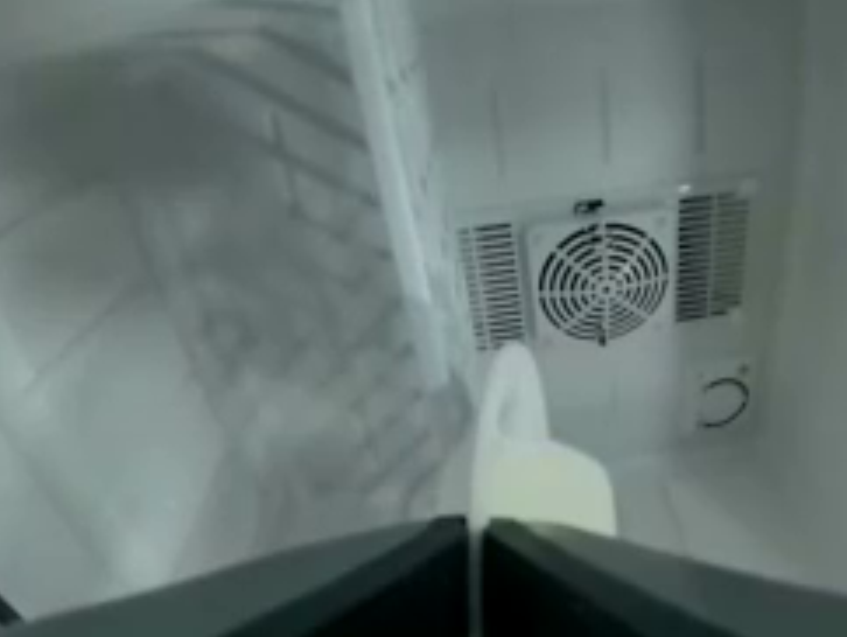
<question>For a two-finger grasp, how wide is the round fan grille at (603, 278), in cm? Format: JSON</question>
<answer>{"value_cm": 7.7}</answer>
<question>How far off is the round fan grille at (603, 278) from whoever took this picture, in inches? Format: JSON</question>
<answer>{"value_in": 12.2}</answer>
